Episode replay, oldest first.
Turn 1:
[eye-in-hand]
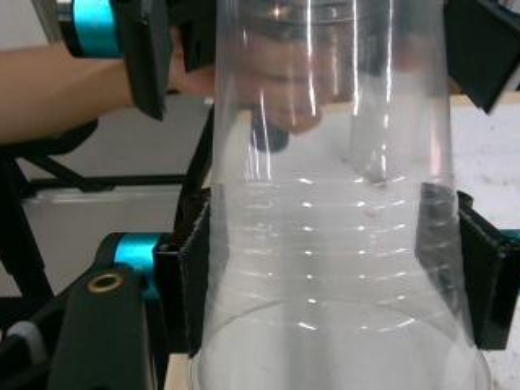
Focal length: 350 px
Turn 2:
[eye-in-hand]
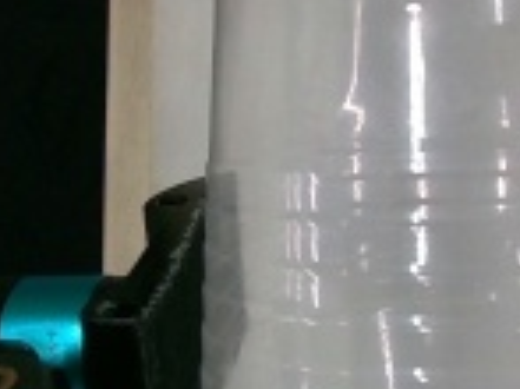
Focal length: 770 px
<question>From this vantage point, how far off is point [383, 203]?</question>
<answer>115 millimeters</answer>
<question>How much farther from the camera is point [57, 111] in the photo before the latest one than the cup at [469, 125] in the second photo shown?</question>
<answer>234 millimeters</answer>
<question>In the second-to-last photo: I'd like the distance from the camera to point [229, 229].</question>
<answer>111 millimeters</answer>
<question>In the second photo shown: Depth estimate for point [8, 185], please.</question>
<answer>363 millimeters</answer>
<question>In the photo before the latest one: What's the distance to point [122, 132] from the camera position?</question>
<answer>2137 millimeters</answer>
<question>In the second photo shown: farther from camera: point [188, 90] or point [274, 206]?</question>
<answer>point [188, 90]</answer>
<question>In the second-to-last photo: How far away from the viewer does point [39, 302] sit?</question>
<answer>471 millimeters</answer>
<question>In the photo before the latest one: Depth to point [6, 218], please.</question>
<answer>521 millimeters</answer>
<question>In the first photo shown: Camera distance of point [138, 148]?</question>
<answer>1955 millimeters</answer>
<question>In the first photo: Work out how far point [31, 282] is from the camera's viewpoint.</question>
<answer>582 millimeters</answer>
